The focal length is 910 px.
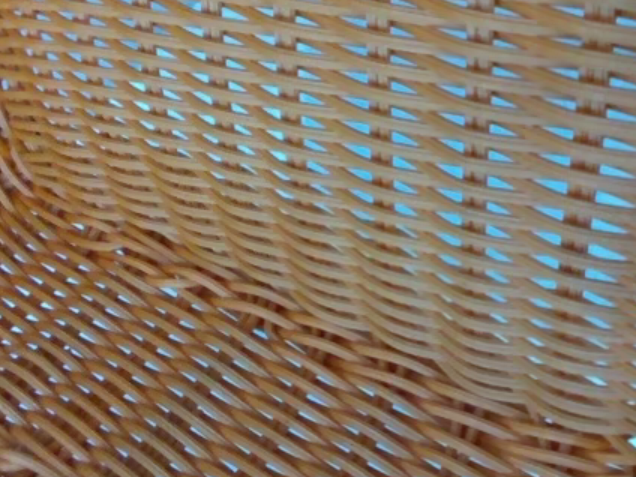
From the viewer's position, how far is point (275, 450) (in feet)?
0.780

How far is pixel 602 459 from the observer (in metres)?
0.222

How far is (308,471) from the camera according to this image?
0.761 feet

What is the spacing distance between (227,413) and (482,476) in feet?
0.234

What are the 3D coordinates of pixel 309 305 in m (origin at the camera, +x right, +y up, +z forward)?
(-0.002, -0.020, 0.269)

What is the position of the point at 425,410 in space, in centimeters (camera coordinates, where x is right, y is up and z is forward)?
(2.9, -4.7, 24.5)

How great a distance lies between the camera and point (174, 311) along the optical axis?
0.284 meters

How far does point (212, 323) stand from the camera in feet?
0.913

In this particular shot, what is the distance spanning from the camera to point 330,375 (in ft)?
0.847

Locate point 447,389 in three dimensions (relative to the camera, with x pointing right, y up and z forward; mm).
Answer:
(35, -41, 244)

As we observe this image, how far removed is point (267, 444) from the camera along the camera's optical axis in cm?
24.0

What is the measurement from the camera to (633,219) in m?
0.197

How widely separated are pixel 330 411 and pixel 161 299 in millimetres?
72

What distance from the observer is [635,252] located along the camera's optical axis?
0.199 metres
